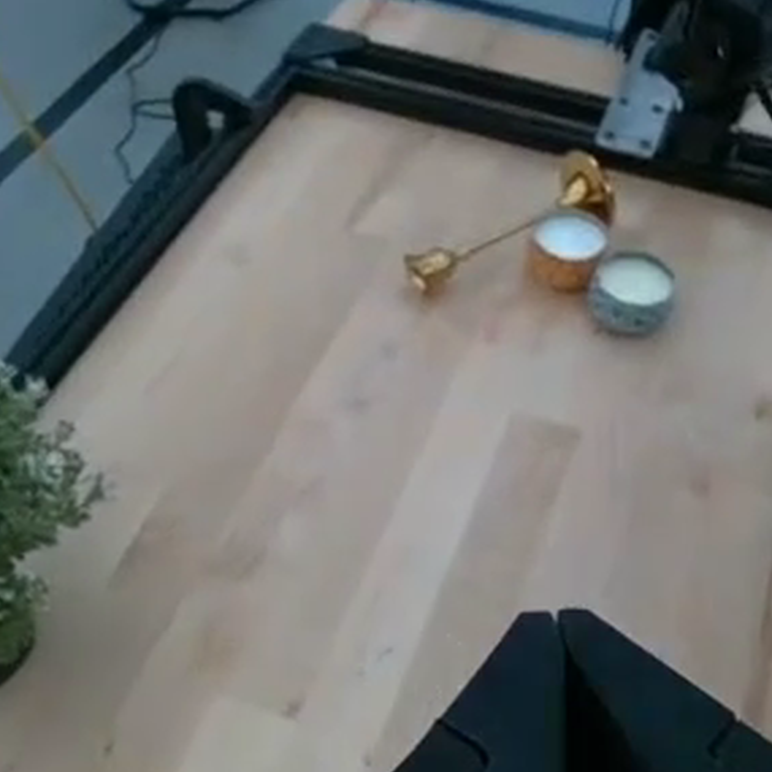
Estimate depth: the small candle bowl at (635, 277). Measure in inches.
~25.4 inches
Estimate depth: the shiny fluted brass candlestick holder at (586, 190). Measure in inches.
~26.5 inches
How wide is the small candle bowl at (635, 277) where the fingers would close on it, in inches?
~2.4 inches
